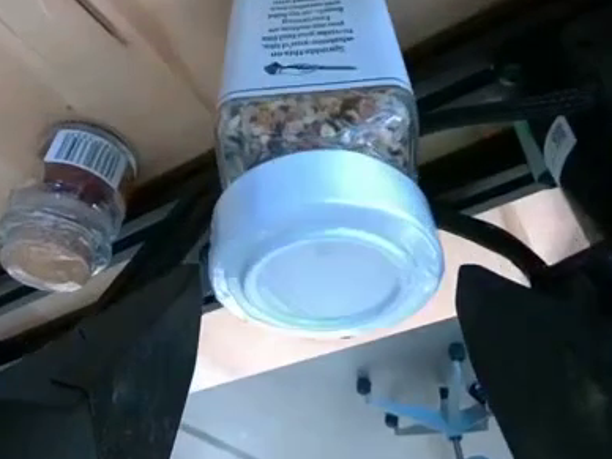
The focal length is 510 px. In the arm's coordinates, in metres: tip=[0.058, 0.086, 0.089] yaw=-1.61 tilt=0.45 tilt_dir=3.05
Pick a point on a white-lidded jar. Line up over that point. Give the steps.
White-lidded jar: at (325, 261)
Going straight down, the gripper lands at: (333, 284)
Gap right in the picture ≈ -0.003 m
Gap up in the picture ≈ 0.014 m
Picture right, in the arm's axes = (cos(yaw), sin(yaw)) = (cos(-1.61), sin(-1.61)) = (-0.039, -0.999)
Picture up, in the arm's axes = (-sin(yaw), cos(yaw)) = (0.999, -0.039)
Move = gap right * picture right + gap up * picture up = -0.003 * (-0.039, -0.999) + 0.014 * (0.999, -0.039) = (0.014, 0.002) m
Goal = tip + move = (0.058, 0.086) + (0.014, 0.002) = (0.072, 0.088) m
Length of the move = sqrt(0.014^2 + 0.002^2) = 0.014 m
Lined up before the move (within 0.02 m)? 0.014 < 0.02, so yes
